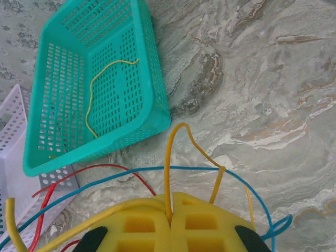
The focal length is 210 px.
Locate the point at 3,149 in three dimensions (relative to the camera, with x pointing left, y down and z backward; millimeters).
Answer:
(478, 68, -588)

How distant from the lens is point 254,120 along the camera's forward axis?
0.26 m

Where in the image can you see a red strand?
(101, 165)

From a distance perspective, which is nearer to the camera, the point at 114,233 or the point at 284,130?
the point at 114,233

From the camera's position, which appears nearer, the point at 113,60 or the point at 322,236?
the point at 322,236

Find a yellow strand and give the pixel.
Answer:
(168, 157)

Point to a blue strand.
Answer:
(157, 168)

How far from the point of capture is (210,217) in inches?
2.81

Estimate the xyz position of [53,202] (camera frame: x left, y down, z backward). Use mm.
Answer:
(205, 135, -361)

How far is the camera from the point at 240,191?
24.5cm

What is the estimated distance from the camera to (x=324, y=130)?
0.22 metres

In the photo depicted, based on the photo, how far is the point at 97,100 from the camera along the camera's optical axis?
0.44 meters

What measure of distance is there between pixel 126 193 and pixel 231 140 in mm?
187

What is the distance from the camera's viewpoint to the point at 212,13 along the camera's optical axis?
34.5 cm

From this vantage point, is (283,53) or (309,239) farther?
(283,53)

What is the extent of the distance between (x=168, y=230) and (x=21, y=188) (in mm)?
589

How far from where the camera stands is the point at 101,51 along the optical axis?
0.48m

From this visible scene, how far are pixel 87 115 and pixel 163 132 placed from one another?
195mm

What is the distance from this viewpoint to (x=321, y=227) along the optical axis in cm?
19.8

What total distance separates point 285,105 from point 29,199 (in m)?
0.56
